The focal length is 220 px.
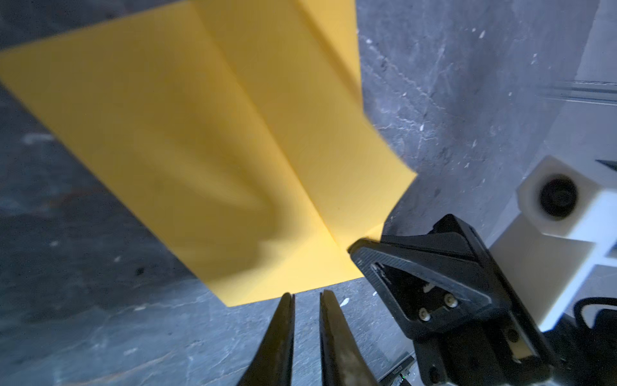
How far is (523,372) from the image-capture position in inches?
4.44

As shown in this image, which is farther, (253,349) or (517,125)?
(517,125)

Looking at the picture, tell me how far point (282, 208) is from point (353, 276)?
101 mm

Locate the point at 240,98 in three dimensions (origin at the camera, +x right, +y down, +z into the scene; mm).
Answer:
(-22, -26, 72)

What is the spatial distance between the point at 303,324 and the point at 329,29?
16.4 cm

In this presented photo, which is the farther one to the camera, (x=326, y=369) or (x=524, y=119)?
(x=524, y=119)

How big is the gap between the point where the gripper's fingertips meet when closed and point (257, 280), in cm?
2.8

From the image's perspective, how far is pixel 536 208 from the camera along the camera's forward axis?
0.394 feet

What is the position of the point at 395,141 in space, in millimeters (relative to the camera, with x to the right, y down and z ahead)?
(55, -25, 137)

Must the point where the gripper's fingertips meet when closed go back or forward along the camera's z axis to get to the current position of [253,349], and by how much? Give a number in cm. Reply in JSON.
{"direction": "forward", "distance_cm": 3.4}

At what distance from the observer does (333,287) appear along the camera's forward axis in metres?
0.159

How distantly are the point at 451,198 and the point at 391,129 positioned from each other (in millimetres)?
177

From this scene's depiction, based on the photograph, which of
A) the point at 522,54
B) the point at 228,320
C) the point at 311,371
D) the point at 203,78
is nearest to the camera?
the point at 203,78

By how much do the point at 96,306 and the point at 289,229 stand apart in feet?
0.236

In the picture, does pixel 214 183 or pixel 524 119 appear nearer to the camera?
pixel 214 183

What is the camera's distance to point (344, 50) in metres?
0.089

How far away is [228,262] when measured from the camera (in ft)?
0.306

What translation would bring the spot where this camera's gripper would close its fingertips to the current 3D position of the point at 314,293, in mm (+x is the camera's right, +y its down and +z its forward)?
(5, 18, 51)

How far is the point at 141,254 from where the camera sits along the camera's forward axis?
0.071m

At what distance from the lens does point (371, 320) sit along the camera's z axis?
23.9 cm

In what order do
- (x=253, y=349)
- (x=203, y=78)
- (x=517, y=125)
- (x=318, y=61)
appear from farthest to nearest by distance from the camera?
(x=517, y=125), (x=253, y=349), (x=318, y=61), (x=203, y=78)

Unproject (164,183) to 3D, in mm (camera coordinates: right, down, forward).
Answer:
(-45, 0, 68)

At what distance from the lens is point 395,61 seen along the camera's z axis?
0.360ft

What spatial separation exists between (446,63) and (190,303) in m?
0.189

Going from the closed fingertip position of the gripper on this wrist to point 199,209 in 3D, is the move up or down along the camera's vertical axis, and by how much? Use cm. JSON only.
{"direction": "up", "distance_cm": 4.2}

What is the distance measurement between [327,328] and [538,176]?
14.0 cm

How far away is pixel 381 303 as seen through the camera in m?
0.241
